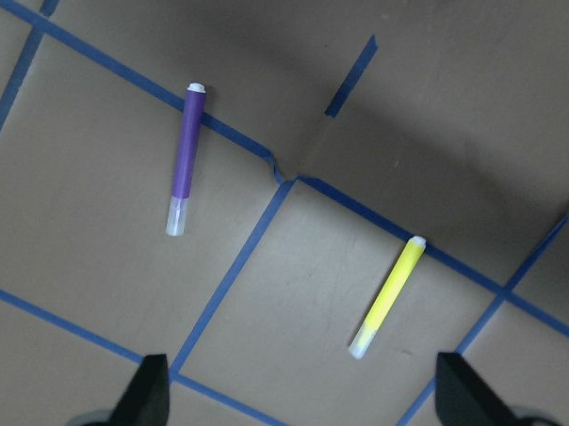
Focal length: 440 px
Q: Starting from the middle of the photo, should the arm slide right or left to avoid the purple pen located at (x=195, y=94)?
A: Right.
Q: Sideways bump of the yellow pen located at (x=413, y=251) with the gripper: trailing edge is left or right, camera view?
A: Left.
Q: To push the yellow pen located at (x=413, y=251) away from the gripper, which side of it should your hand go on, left or right, as seen from the camera?
A: Left.
